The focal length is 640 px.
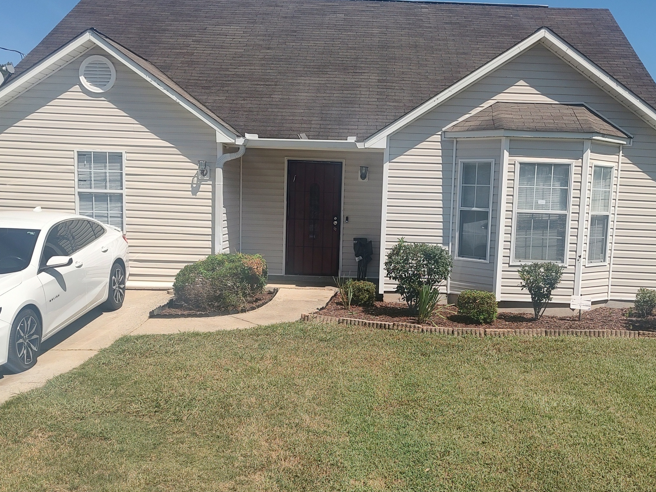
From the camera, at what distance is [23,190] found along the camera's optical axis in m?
12.1

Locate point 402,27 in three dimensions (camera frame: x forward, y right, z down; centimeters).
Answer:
(1642, 190, -552)

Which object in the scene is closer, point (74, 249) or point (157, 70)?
point (74, 249)

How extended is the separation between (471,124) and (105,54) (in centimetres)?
642

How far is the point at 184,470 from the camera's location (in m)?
4.97

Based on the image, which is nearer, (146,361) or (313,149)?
(146,361)

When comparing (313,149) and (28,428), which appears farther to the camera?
(313,149)

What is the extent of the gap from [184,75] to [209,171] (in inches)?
138

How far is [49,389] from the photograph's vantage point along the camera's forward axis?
6805mm

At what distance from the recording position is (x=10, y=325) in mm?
7184

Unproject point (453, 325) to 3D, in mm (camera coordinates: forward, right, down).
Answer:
(9466, 1885, 1198)

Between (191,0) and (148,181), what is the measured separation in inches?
308

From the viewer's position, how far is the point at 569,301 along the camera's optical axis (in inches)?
404

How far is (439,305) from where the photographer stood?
35.4 ft

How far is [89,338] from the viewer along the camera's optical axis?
8899 millimetres

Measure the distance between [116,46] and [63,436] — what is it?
7.79m

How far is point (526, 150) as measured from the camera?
32.8 feet

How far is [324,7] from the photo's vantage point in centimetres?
1747

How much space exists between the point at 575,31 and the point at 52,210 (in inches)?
499

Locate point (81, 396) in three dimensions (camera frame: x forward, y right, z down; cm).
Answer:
(658, -245, 151)

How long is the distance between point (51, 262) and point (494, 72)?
743cm

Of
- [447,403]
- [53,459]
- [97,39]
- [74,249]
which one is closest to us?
[53,459]

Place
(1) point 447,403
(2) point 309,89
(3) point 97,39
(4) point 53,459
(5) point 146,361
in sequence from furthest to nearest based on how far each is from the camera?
(2) point 309,89
(3) point 97,39
(5) point 146,361
(1) point 447,403
(4) point 53,459
